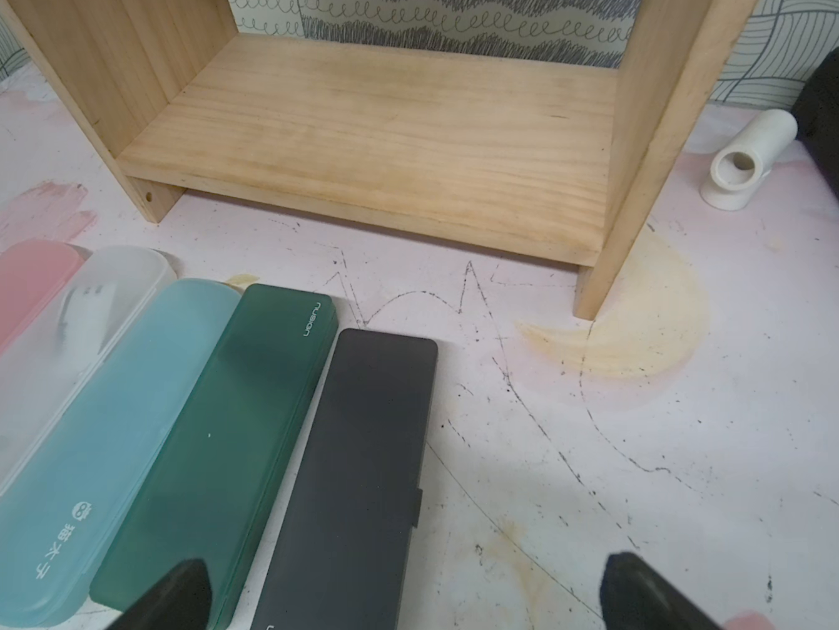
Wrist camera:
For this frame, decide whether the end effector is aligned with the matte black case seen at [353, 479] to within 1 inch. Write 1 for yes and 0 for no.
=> 0
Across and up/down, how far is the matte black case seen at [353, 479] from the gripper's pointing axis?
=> Move the gripper 2.8 centimetres left and 8.3 centimetres down.
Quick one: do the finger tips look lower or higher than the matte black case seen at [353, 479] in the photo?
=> In the photo, the finger tips appear lower than the matte black case seen at [353, 479].
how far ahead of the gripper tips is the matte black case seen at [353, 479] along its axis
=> Around 11.5 centimetres forward.
